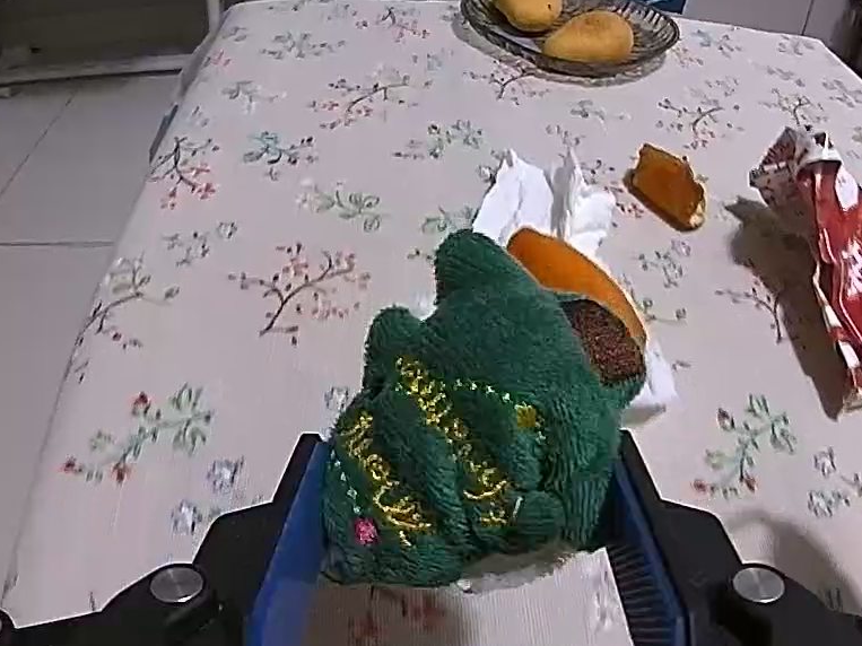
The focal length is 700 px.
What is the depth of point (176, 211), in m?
0.291
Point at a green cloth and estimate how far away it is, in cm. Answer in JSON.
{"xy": [464, 446], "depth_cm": 10.7}
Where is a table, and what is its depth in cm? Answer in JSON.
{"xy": [261, 175], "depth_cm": 31.8}
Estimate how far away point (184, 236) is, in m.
0.279
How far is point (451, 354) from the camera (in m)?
0.114
